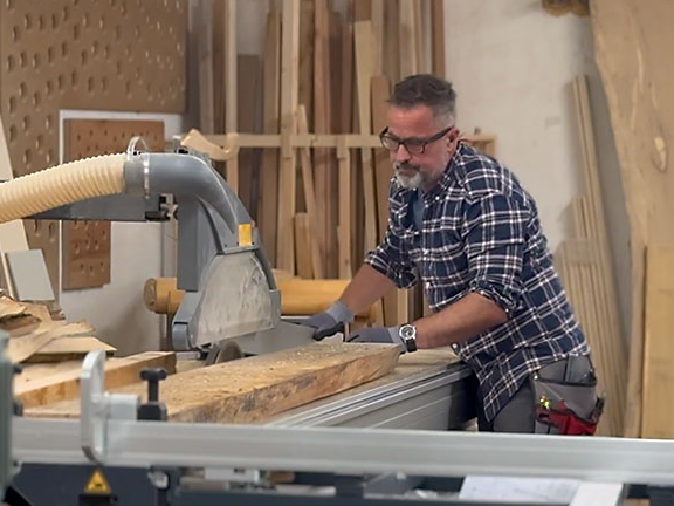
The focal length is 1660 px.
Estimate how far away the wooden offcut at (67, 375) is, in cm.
280.7
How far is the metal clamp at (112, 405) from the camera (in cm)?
239.1
